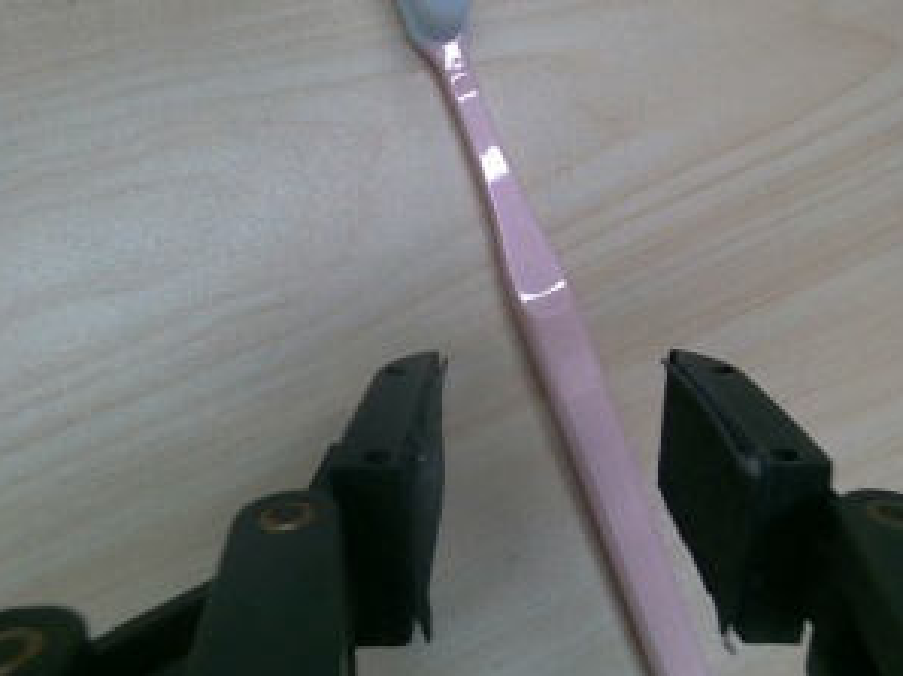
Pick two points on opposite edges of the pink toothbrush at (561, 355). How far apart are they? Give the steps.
Actual size: about 1.3 cm
Edge pixels: (534, 366), (588, 346)
Size in pixels = sqrt((588 - 534)^2 + (366 - 346)^2) = 58 px
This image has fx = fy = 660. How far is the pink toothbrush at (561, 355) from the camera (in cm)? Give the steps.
Distance = focal length * actual size / size in pixels = 660 * 1.3 / 58 = 14.8 cm
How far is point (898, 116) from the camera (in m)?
0.167
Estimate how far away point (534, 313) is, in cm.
14.1
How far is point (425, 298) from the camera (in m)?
0.136
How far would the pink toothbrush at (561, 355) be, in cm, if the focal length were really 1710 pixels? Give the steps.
Distance = focal length * actual size / size in pixels = 1710 * 1.3 / 58 = 38.3 cm
